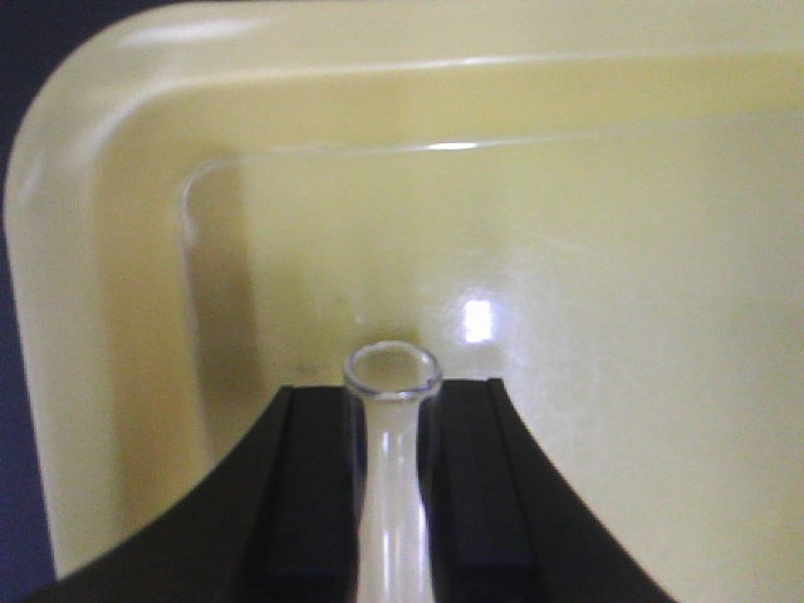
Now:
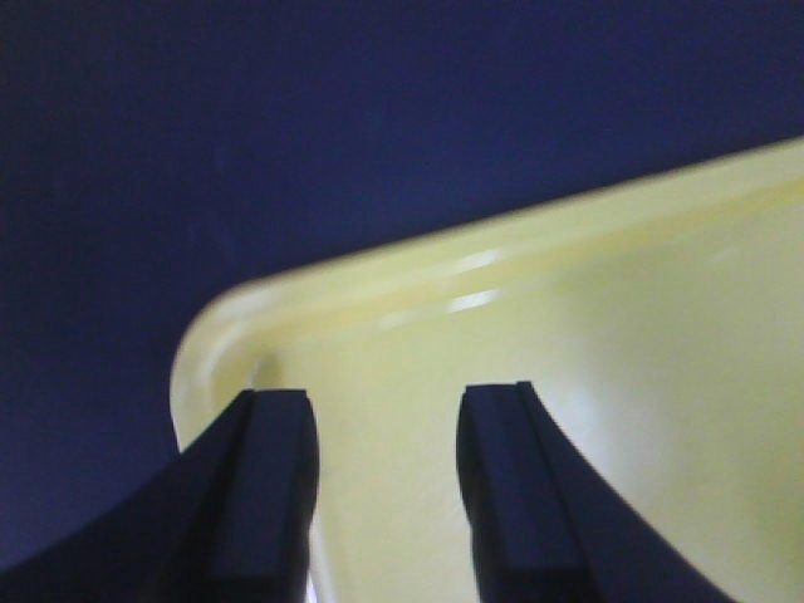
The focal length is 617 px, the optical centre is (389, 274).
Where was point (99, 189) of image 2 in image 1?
out of view
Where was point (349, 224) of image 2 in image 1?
out of view
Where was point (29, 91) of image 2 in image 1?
out of view
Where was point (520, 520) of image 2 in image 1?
on the gripper
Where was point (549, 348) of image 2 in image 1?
[674, 243]
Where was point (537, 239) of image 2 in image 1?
[739, 47]
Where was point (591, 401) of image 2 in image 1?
[713, 333]
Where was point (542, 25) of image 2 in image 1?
out of view
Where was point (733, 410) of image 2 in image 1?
out of view
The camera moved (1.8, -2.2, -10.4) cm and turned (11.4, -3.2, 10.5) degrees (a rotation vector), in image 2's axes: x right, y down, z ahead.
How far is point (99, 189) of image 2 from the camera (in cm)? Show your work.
Match in image 1: out of view, so can't triangulate
Depth ≈ 26.0 cm
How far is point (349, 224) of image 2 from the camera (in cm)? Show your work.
Match in image 1: out of view, so can't triangulate
Depth ≈ 26.7 cm
